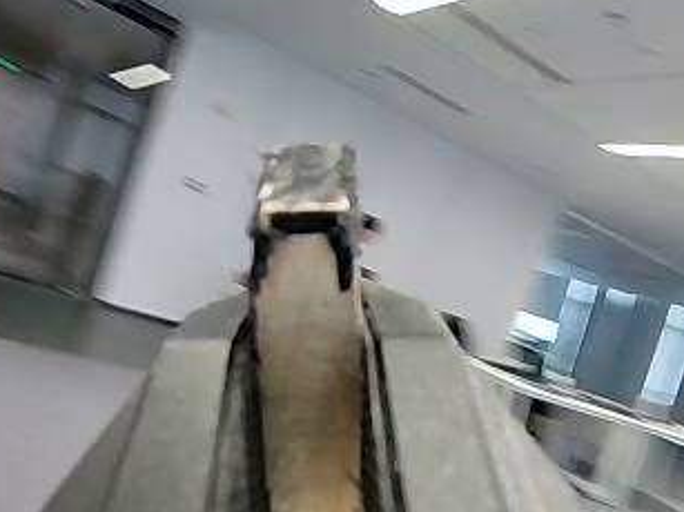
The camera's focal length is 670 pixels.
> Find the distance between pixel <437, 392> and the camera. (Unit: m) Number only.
0.070
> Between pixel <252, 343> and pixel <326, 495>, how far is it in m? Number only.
0.023
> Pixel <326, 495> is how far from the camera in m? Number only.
0.086
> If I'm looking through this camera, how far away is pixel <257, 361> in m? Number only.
0.081
